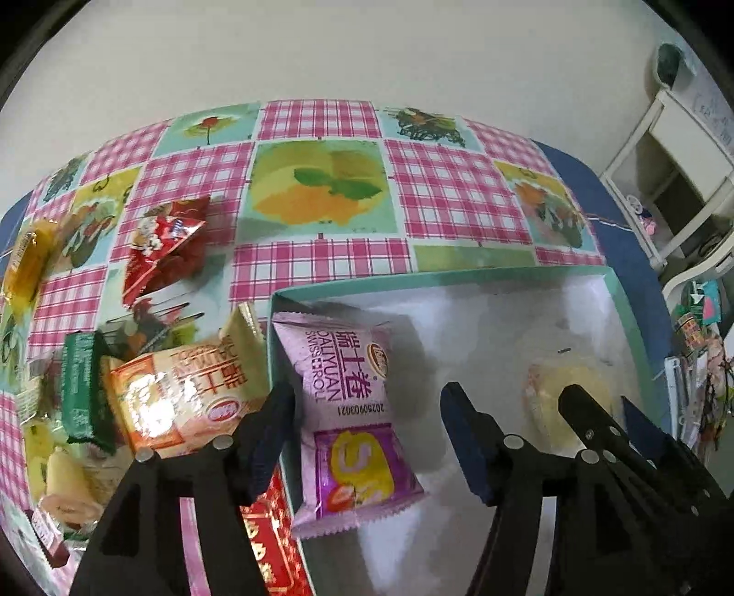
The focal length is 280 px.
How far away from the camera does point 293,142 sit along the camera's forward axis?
0.217 metres

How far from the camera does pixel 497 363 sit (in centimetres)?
16.5

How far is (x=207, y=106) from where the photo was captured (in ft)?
0.735

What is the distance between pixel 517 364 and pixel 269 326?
15.4 cm

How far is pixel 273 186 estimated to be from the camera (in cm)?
19.5

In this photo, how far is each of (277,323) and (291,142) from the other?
0.187m

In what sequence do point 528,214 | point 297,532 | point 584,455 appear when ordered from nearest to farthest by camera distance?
point 584,455
point 297,532
point 528,214

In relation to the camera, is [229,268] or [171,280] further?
[229,268]

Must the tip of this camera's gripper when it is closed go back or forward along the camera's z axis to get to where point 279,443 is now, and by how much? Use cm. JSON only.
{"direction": "back", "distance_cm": 4.3}

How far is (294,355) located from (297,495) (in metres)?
0.063

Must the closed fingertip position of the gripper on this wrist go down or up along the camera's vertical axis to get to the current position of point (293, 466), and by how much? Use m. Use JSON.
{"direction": "down", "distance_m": 0.031}

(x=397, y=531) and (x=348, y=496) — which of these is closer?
(x=348, y=496)

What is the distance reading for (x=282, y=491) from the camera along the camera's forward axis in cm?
11.3

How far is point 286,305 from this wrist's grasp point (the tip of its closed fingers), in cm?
5.6

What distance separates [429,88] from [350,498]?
15.36 inches

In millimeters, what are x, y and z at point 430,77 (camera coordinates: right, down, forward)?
(77, -281, 239)

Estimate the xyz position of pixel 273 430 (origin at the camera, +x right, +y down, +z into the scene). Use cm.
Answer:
(-3.0, 3.8, 8.4)

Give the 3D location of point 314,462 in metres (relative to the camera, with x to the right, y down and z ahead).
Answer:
(-0.020, 0.057, 0.098)

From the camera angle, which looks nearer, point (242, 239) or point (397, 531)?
point (397, 531)

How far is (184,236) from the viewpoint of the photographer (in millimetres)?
127

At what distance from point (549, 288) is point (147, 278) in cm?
27.9

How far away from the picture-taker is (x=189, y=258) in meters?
0.141

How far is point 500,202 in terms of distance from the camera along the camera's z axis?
0.225 metres

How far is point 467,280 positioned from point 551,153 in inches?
13.82

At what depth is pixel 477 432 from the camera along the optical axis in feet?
0.262

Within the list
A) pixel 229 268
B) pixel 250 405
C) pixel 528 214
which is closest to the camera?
pixel 250 405

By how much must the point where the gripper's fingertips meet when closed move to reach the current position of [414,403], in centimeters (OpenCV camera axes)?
(2.8, 1.4, 2.0)
